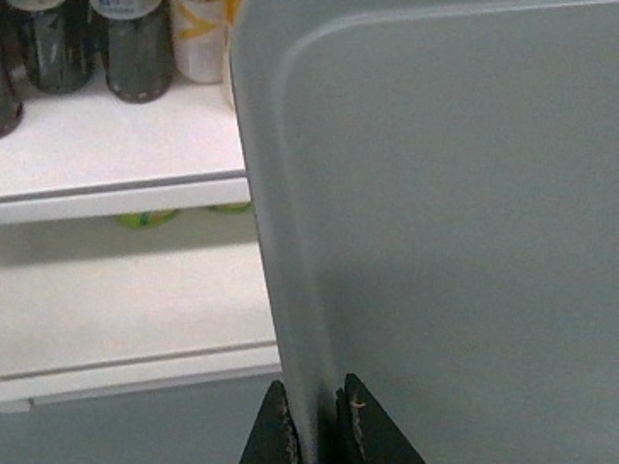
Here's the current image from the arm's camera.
**How long would a straight line from the spot at pixel (466, 463) to the silver tray located at (544, 255) be (cm)?**
approx 4.1cm

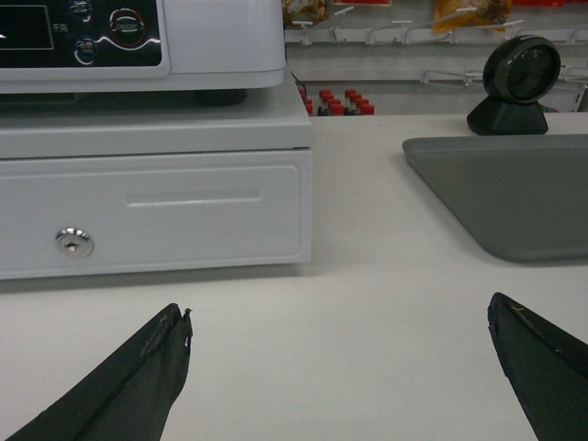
**How long would a straight line from the spot at pixel (424, 199) to the drawer located at (157, 184) be (cm)?**
approx 27.0cm

